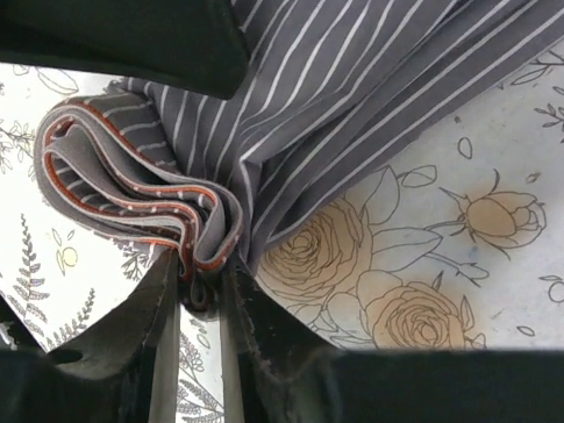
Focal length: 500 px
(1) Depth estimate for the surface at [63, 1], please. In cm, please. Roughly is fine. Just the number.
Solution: 10
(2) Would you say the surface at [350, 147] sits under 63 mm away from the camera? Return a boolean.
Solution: false
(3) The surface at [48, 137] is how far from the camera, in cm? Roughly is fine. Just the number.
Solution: 13
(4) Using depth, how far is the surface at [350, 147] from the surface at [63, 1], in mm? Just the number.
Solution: 85
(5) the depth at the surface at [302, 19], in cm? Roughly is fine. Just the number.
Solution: 15
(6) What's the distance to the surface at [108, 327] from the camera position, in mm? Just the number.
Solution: 87
